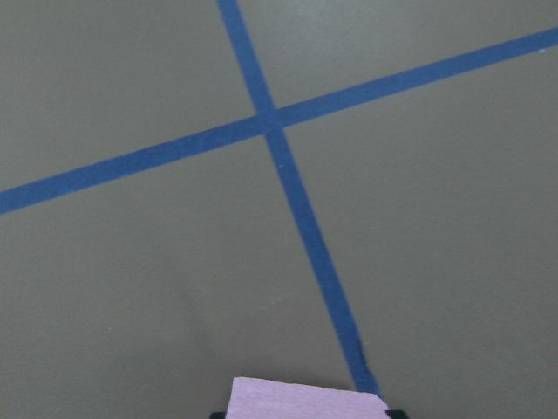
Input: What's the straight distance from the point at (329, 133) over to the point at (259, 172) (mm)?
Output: They're about 42 mm apart.
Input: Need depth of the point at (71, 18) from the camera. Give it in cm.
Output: It's about 20.2 cm away.
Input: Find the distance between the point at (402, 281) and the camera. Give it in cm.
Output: The point at (402, 281) sits about 19.6 cm away.
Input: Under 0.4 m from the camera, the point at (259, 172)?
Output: yes
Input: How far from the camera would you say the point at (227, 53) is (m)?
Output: Maybe 0.208 m.
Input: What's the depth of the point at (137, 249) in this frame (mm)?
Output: Around 186 mm.
